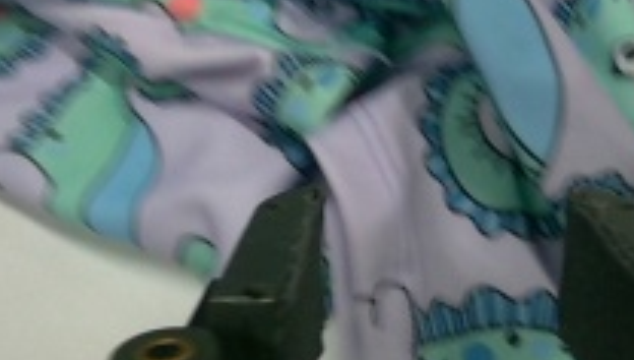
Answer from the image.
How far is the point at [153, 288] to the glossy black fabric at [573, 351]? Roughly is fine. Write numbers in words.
No glossy black fabric in view.
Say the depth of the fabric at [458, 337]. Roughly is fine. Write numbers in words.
Thirteen centimetres.
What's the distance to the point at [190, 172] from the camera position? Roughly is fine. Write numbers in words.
Fifteen centimetres.
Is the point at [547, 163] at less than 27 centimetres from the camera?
Yes.
